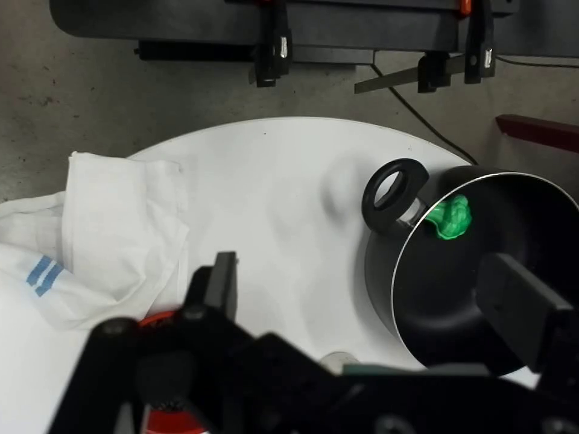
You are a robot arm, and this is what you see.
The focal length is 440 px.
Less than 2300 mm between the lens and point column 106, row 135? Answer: yes
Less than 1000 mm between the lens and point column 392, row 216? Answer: yes
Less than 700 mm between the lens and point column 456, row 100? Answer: no
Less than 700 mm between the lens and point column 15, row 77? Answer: no
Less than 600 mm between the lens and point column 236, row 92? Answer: no
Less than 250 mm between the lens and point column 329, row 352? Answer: no
